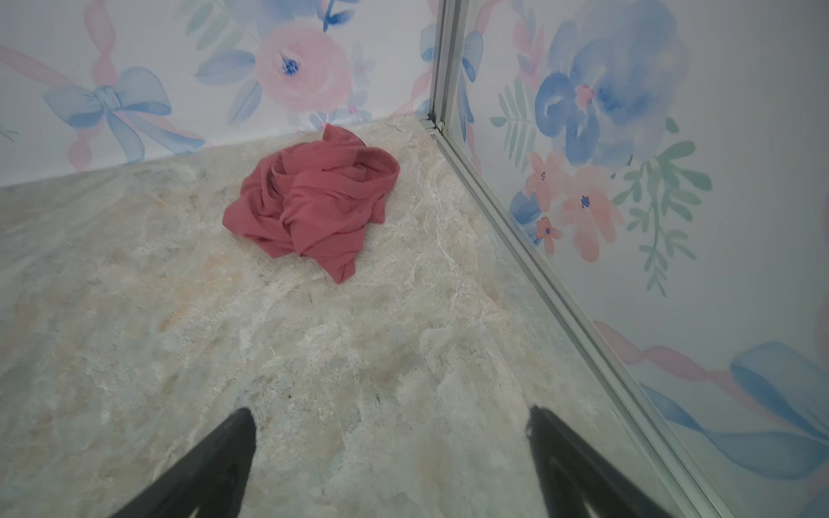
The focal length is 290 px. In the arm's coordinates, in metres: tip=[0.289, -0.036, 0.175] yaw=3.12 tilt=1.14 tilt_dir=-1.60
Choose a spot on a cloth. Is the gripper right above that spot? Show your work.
Cloth: at (314, 206)
Spot straight below the gripper: (390, 472)
Error right in the picture ~ -0.077 m
Error up in the picture ~ 0.206 m
Picture right, in the arm's axes = (cos(yaw), sin(yaw)) = (cos(3.12), sin(3.12)) = (-1.000, 0.022)
Picture up, in the arm's axes = (-sin(yaw), cos(yaw)) = (-0.022, -1.000)
Move = error right * picture right + error up * picture up = -0.077 * (-1.000, 0.022) + 0.206 * (-0.022, -1.000) = (0.072, -0.208) m
Goal = tip + move = (0.289, -0.036) + (0.072, -0.208) = (0.361, -0.244) m
Distance to move = sqrt(0.072**2 + (-0.208)**2) = 0.220 m
Lined up (within 0.02 m)? 0.220 >= 0.02, so no
